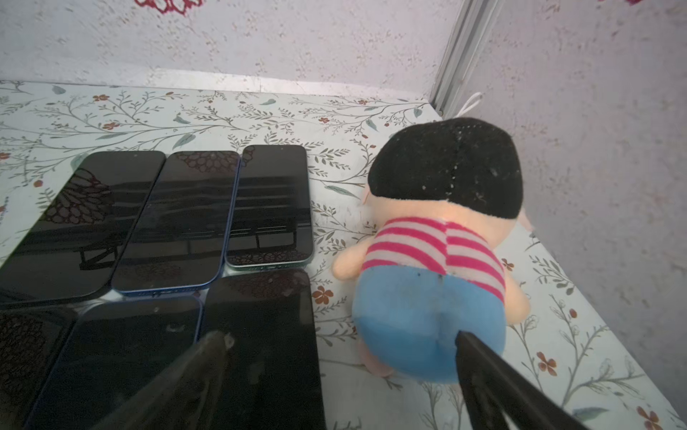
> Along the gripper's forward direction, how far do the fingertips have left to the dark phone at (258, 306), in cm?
5.8 centimeters in the pointing direction.
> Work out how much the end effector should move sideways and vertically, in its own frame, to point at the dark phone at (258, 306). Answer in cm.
To center the dark phone at (258, 306) on the tool axis, the gripper moves 5.5 centimeters to the left and 4.4 centimeters down.
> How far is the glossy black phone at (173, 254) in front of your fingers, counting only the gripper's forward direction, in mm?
That'd be 90 millimeters.
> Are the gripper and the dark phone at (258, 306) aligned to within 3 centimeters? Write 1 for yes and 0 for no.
0
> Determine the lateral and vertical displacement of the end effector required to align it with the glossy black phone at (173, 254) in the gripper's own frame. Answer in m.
It's 0.128 meters to the left and 0.025 meters down.
